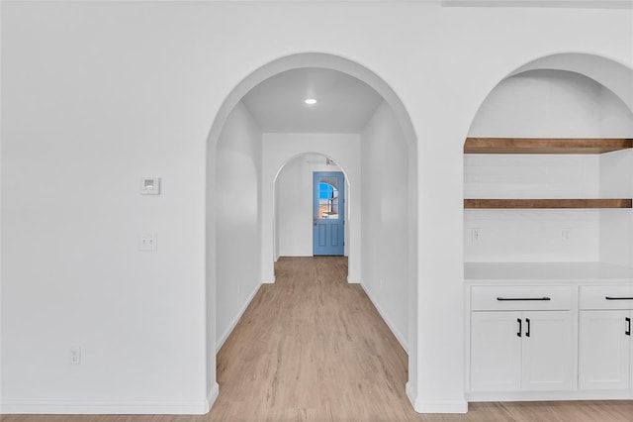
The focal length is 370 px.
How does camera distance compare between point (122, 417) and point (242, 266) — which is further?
point (242, 266)

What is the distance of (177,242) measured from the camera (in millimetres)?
2451

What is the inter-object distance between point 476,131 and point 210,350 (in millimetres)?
2651

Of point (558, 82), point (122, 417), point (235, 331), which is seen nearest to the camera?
point (122, 417)

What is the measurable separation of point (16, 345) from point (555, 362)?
361cm

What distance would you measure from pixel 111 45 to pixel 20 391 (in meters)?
2.35

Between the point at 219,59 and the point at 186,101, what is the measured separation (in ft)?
1.14

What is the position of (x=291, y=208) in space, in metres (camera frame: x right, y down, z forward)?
(-0.68, -0.07, 9.98)

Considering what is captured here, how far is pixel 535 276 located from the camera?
2.60m

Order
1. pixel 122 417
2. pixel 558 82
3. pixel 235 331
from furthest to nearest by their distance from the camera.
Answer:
1. pixel 235 331
2. pixel 558 82
3. pixel 122 417

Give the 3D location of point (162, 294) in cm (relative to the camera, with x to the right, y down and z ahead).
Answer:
(-101, 55, 245)

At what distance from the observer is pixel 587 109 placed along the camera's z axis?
3.06 m

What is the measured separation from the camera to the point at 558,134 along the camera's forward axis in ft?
10.1

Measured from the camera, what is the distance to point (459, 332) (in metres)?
2.48

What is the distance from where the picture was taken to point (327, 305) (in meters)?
5.18

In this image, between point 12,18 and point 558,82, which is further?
point 558,82

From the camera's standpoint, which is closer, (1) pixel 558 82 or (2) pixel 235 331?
(1) pixel 558 82

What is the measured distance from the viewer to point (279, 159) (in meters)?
6.56

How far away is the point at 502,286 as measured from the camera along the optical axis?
8.32 ft

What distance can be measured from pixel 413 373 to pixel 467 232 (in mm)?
1209

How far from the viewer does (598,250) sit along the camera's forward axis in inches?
122

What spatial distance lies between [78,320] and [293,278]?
4.78 meters

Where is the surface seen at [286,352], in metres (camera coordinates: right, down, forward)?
(-0.29, 1.34, 3.53)
